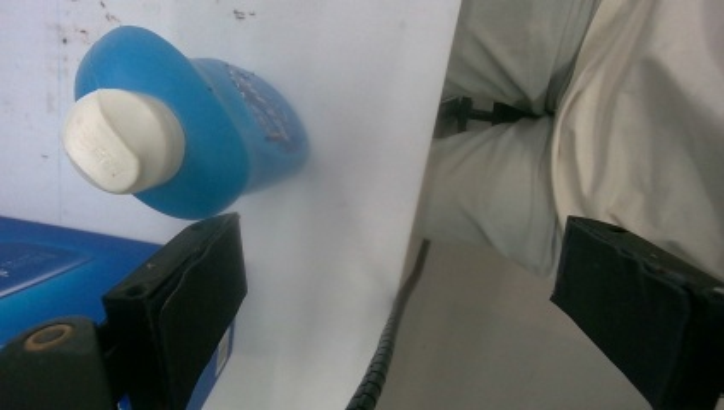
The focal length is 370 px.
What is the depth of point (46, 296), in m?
0.219
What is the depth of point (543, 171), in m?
0.417
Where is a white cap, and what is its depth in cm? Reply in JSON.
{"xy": [120, 140], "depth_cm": 10.8}
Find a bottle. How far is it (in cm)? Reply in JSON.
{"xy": [212, 139], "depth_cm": 13.5}
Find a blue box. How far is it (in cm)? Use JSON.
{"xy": [38, 260], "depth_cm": 25.6}
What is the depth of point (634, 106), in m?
0.327
